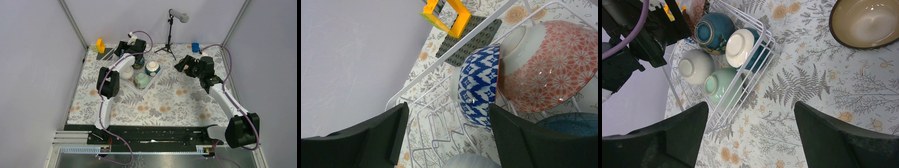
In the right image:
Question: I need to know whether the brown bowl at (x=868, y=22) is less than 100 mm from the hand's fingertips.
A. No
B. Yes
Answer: A

